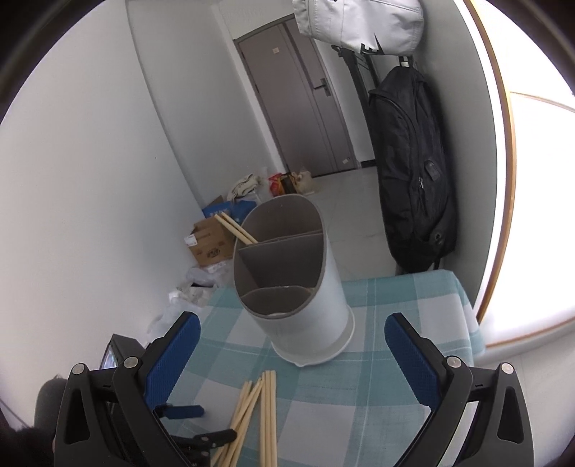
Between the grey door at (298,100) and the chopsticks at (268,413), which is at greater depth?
grey door
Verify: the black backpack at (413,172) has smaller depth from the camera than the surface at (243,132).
yes
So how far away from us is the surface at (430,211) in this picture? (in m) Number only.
0.364
